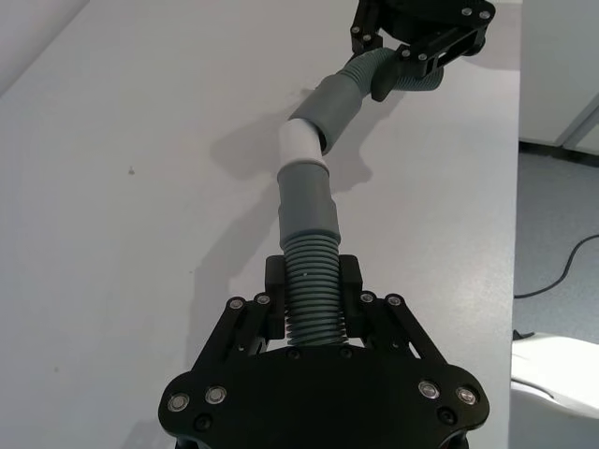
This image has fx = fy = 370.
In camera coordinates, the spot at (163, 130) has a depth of 33.8 centimeters.
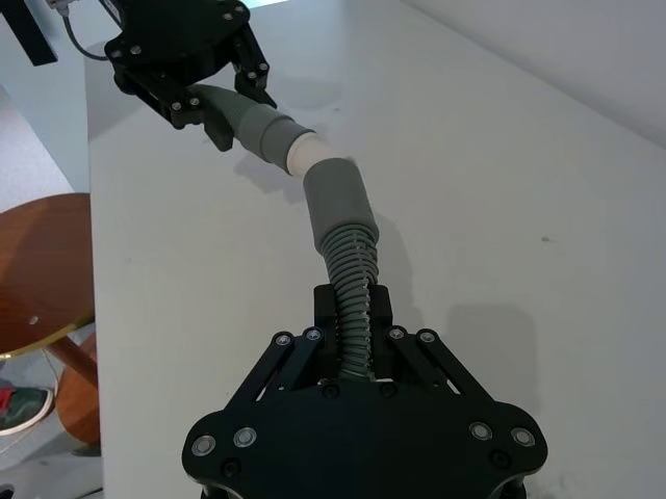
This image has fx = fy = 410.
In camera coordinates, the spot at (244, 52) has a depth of 23.9 centimeters.
